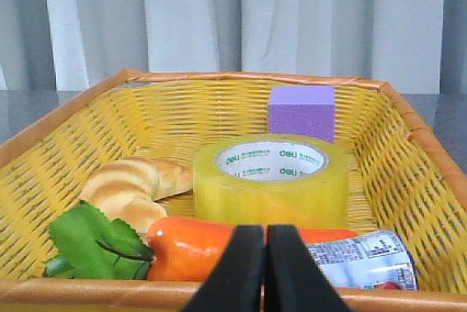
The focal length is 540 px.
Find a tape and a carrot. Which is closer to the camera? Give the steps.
Tape: at (235, 189), depth ~ 33.4 cm
Carrot: at (188, 244), depth ~ 27.3 cm
Compare the depths: 27.3 < 33.4
Answer: carrot
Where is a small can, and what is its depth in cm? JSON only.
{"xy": [373, 260], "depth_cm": 26.3}
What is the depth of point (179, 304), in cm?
20.0
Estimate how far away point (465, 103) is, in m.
0.683
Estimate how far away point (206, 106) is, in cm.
55.9
